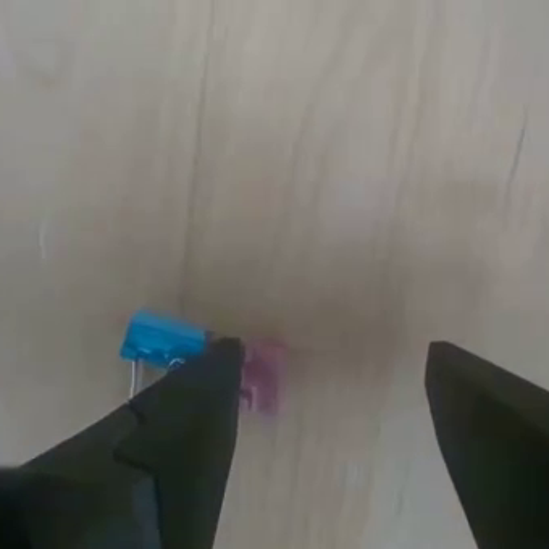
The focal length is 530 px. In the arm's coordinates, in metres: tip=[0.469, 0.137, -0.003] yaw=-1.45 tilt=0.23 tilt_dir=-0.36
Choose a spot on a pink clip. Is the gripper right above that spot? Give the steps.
Pink clip: pixel (259, 375)
Where the gripper would land: (336, 378)
Error right in the image ≈ -0.016 m
Error up in the image ≈ 0.001 m
Image right, in the arm's axes = (cos(yaw), sin(yaw)) = (cos(-1.45), sin(-1.45)) = (0.121, -0.993)
Image up, in the arm's axes = (-sin(yaw), cos(yaw)) = (0.993, 0.121)
Move = error right * image right + error up * image up = -0.016 * (0.121, -0.993) + 0.001 * (0.993, 0.121) = (-0.001, 0.016) m
Goal = tip + move = (0.469, 0.137) + (-0.001, 0.016) = (0.468, 0.153) m
Length of the move = sqrt((-0.001)^2 + 0.016^2) = 0.016 m
Lined up (within 0.02 m)? 0.016 < 0.02, so yes
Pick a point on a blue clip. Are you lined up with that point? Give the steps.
Blue clip: pixel (162, 341)
Where the gripper would land: (336, 378)
Error right in the image ≈ -0.035 m
Error up in the image ≈ 0.010 m
Image right, in the arm's axes = (cos(yaw), sin(yaw)) = (cos(-1.45), sin(-1.45)) = (0.121, -0.993)
Image up, in the arm's axes = (-sin(yaw), cos(yaw)) = (0.993, 0.121)
Move = error right * image right + error up * image up = -0.035 * (0.121, -0.993) + 0.010 * (0.993, 0.121) = (0.006, 0.036) m
Goal = tip + move = (0.469, 0.137) + (0.006, 0.036) = (0.475, 0.173) m
Length of the move = sqrt(0.006^2 + 0.036^2) = 0.036 m
Lined up (within 0.02 m)? 0.036 >= 0.02, so no
